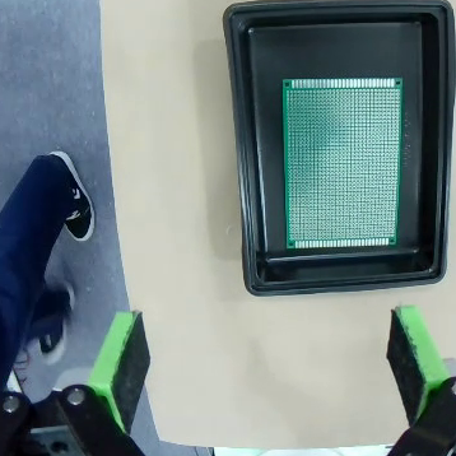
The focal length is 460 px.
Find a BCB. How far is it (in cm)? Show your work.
Position in the image: (342, 161)
Edges: (342, 79), (342, 247)
Size in the image = 247 − 79 = 168 px
Physical size ≈ 11.9 cm
Depth = focal length × physical size / size in the image = 460 × 11.9 / 168 = 32.6 cm
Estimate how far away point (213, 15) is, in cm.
28.5
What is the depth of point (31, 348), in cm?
147.7
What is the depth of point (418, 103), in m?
0.295
